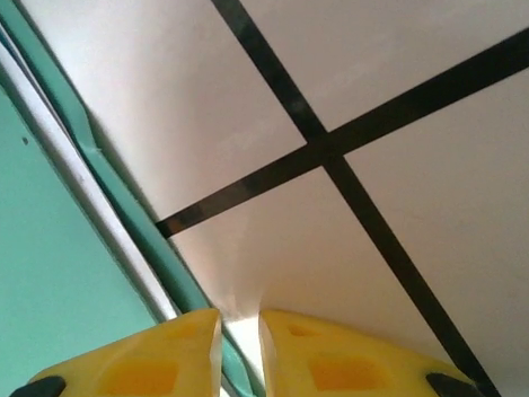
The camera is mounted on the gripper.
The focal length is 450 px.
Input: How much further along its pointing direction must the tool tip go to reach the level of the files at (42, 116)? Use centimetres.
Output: About 2.1 cm.
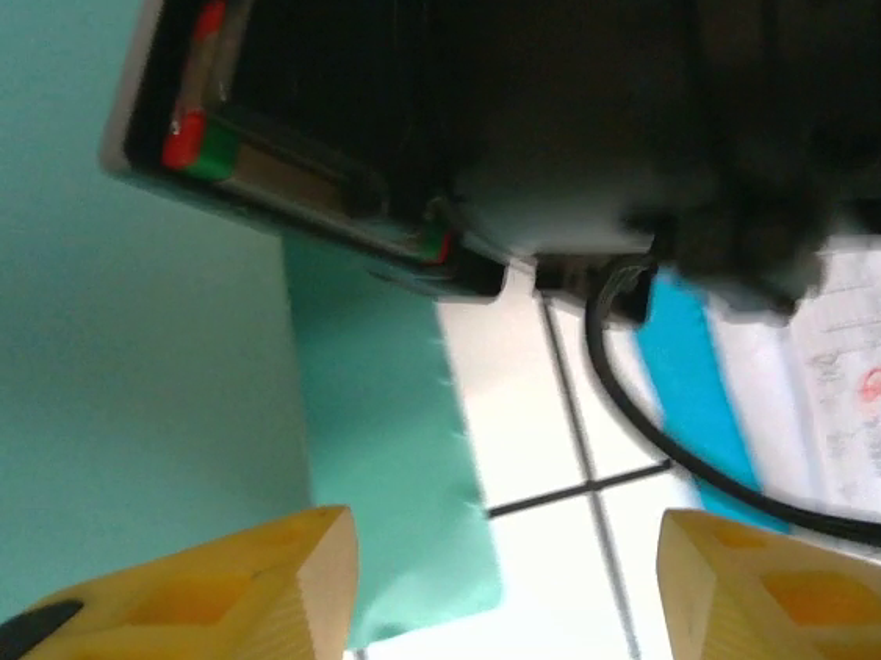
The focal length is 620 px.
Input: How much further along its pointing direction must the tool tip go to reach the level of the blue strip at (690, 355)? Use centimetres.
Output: About 14.3 cm.
